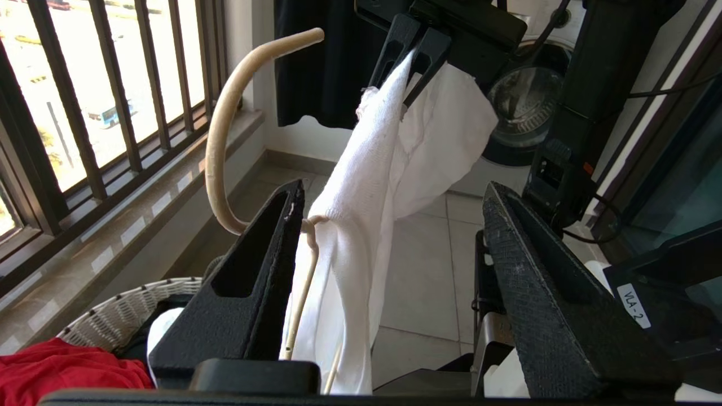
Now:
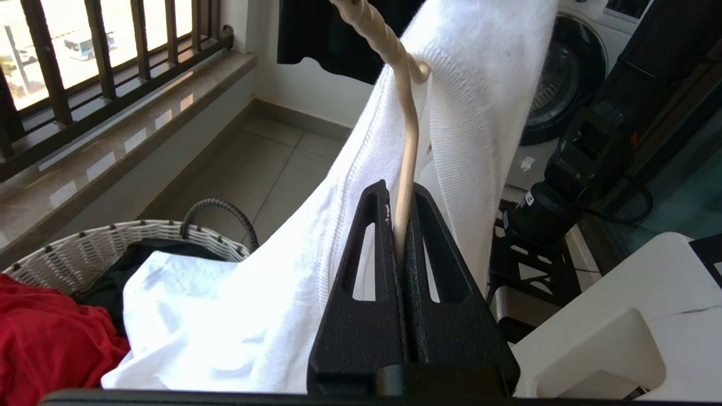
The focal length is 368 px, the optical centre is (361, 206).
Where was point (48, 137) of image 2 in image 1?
[88, 212]
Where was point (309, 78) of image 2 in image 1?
[313, 127]
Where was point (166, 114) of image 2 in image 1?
[187, 176]
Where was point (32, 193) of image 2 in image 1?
[77, 262]
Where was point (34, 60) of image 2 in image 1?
[75, 150]
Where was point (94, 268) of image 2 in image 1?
[130, 325]
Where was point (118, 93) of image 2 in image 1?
[144, 166]
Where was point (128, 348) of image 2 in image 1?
hidden
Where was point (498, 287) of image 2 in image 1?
[487, 313]
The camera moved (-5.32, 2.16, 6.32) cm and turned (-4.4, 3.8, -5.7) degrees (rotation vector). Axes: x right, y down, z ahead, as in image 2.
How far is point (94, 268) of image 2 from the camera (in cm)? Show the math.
In image 1: (130, 325)
Lens distortion: small
Without the rotation = (130, 325) rotated by (4.4, -3.8, 5.7) degrees = (90, 274)
Parallax in y = 274 - 268 = 6 px, too small to triangulate
Depth ~ 56.8 cm
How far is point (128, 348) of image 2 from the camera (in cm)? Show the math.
In image 1: hidden, so can't triangulate
Depth ~ 43.7 cm
